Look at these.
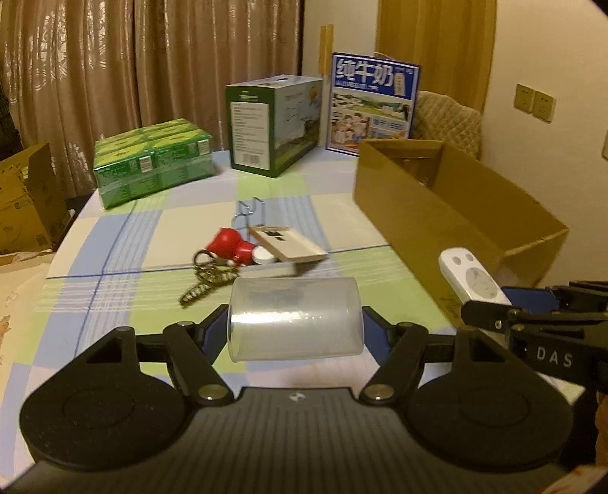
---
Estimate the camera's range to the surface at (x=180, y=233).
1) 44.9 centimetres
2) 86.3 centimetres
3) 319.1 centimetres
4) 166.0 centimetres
1
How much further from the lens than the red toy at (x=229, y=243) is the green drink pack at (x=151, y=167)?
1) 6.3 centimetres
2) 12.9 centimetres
2
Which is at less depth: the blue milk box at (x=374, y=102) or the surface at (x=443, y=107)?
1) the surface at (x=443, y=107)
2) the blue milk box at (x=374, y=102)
2
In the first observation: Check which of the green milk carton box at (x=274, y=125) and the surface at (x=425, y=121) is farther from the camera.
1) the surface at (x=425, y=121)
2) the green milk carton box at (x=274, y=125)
1
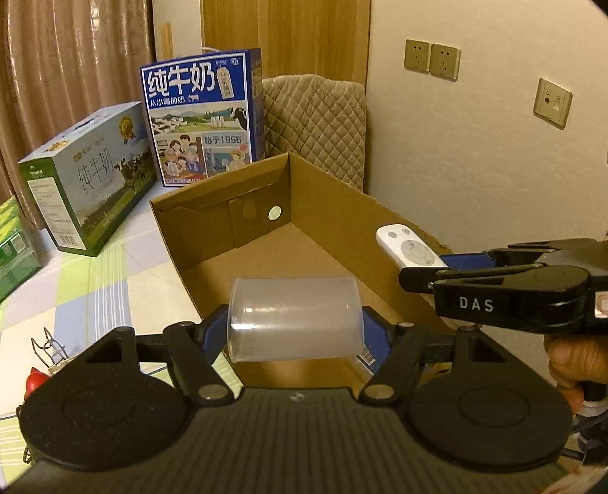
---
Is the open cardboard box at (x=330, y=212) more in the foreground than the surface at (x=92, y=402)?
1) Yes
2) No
2
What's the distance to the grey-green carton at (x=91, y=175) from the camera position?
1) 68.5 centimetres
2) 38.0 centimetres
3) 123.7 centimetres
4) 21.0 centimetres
2
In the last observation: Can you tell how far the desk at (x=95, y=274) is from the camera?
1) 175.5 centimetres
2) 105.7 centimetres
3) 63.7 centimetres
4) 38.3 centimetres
4
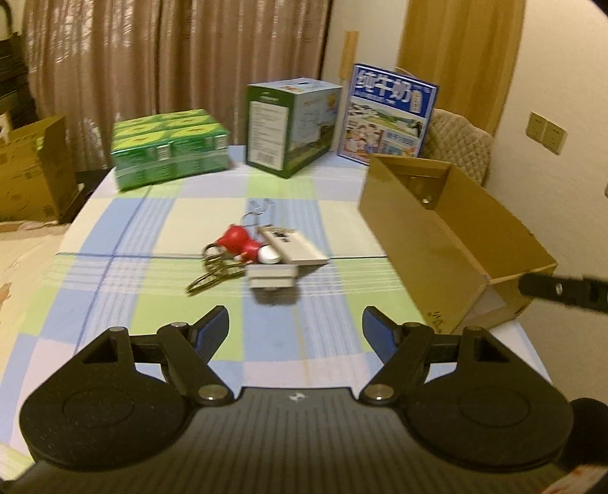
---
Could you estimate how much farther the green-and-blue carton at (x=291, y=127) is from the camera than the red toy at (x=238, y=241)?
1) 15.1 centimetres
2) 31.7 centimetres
1
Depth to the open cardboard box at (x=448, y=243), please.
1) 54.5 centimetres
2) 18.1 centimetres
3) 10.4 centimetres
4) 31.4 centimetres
4
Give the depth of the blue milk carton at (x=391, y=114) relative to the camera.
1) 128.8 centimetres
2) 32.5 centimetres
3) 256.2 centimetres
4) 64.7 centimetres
4
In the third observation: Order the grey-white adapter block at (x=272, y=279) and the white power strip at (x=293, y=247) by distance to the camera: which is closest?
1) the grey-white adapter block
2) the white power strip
1
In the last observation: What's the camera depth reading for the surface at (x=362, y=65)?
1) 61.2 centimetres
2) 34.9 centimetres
1
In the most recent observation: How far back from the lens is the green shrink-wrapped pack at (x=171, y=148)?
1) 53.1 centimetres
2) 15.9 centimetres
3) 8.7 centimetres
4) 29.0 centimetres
1
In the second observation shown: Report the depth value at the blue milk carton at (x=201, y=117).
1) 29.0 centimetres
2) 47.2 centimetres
2
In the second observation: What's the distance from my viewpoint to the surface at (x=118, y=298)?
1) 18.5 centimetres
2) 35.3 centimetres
2
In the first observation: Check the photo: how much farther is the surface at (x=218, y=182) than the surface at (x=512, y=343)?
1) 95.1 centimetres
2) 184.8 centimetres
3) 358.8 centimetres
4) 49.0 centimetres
4
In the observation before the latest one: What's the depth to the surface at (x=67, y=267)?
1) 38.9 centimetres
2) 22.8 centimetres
1
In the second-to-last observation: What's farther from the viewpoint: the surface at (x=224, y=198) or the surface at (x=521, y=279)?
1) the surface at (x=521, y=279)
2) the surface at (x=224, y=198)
2
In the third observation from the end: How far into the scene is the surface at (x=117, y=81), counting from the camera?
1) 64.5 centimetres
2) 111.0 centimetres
2
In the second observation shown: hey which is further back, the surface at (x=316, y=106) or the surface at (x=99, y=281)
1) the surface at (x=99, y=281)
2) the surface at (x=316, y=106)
2
